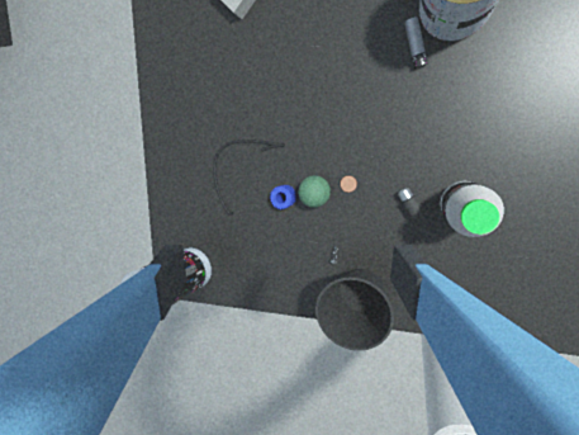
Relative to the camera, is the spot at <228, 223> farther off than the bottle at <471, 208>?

Yes.

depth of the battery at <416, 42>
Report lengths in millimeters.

389mm.

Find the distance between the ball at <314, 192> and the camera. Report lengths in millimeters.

427mm.

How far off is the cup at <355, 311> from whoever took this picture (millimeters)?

471mm.

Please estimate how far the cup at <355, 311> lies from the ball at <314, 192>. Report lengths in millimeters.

172mm.

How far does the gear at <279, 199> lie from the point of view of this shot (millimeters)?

474mm.

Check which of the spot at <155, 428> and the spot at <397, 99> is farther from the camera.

The spot at <155, 428>.

